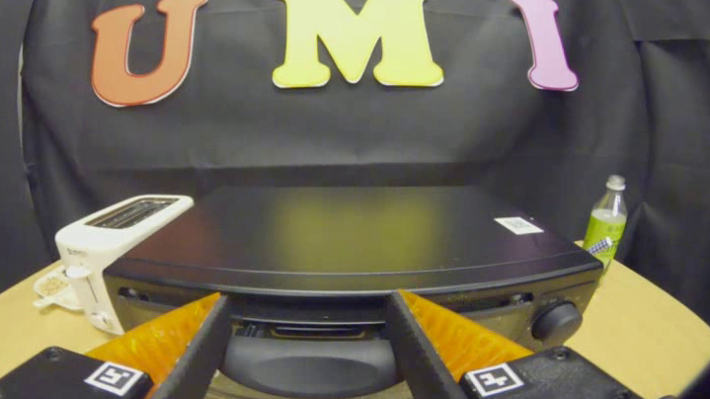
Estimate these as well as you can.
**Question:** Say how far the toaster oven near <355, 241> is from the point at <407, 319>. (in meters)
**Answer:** ~0.101 meters

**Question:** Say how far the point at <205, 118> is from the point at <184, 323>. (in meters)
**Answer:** ~0.519 meters

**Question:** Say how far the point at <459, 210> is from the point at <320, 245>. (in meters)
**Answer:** ~0.138 meters

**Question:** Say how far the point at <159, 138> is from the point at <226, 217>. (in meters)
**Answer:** ~0.401 meters

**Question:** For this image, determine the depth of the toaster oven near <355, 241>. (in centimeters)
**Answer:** ~21.8 centimeters

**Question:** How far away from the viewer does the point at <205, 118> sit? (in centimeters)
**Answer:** ~52.4 centimeters

